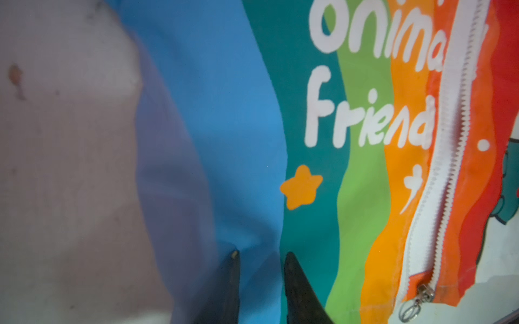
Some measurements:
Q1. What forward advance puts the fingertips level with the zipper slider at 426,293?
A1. Around 3.1 cm

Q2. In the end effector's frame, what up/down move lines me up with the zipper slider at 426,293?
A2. Down 8.5 cm

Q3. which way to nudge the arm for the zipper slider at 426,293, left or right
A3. Right

